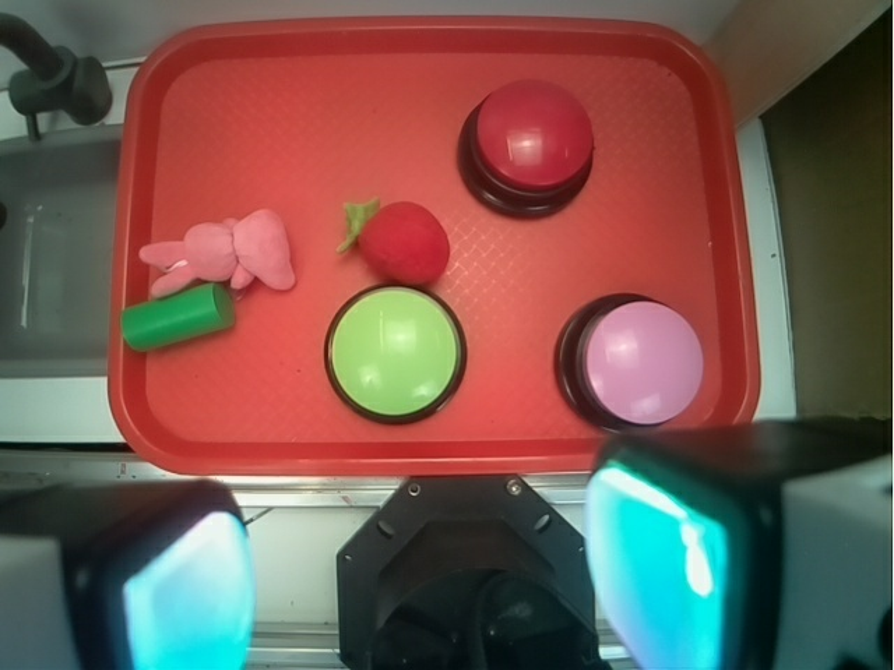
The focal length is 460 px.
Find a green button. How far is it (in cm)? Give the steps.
Position in the image: (394, 351)
Opposite edges: (326, 355), (464, 355)
Size in pixels = 464 − 326 = 138 px
Real size ≈ 8.0 cm
Depth = focal length × real size / size in pixels = 460 × 8.0 / 138 = 26.7 cm
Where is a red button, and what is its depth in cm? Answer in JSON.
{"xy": [534, 136], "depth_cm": 26.7}
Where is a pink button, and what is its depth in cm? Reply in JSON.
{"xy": [641, 362], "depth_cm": 26.0}
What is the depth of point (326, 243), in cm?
29.9
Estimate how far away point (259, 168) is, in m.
0.302
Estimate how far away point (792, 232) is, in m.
0.304
